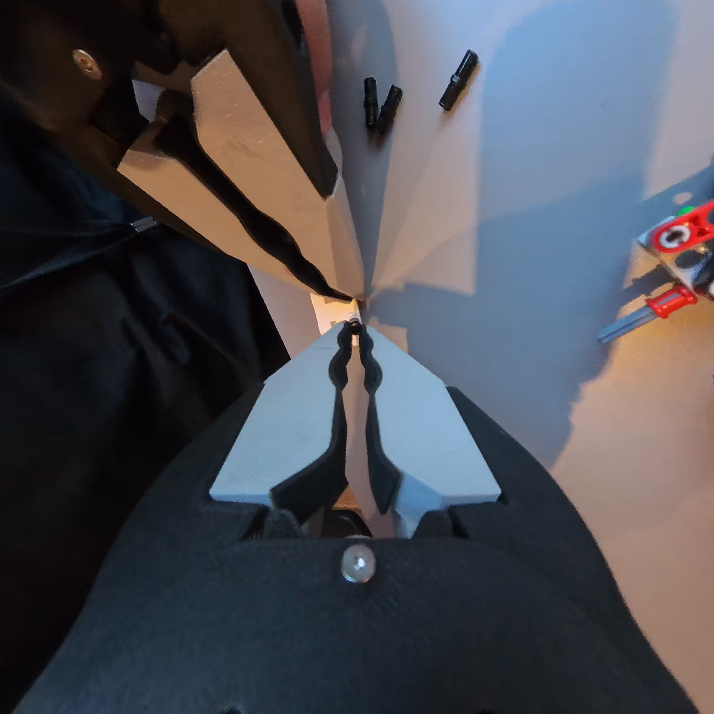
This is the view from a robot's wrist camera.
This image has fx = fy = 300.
Q: I'd like the distance from the camera to the spot at pixel (x=30, y=67).
A: Roughly 2.9 inches
Q: What's the camera's distance to the spot at pixel (x=597, y=661)?
A: Roughly 1.6 inches
Q: Give the 3D distance separating the spot at pixel (x=597, y=661) and the spot at pixel (x=707, y=378).
A: Roughly 4.2 inches
Q: What distance is the spot at pixel (x=140, y=38) from the camera at?
A: Roughly 2.6 inches
Q: Given the spot at pixel (x=321, y=348) and the spot at pixel (x=302, y=420), return the one closer to the camera.
A: The spot at pixel (x=302, y=420)
Q: Along the viewing direction, how far away is the spot at pixel (x=707, y=378)?
A: Roughly 3.8 inches
Q: How far from the camera would you say the spot at pixel (x=391, y=348) is?
A: Roughly 4.5 inches
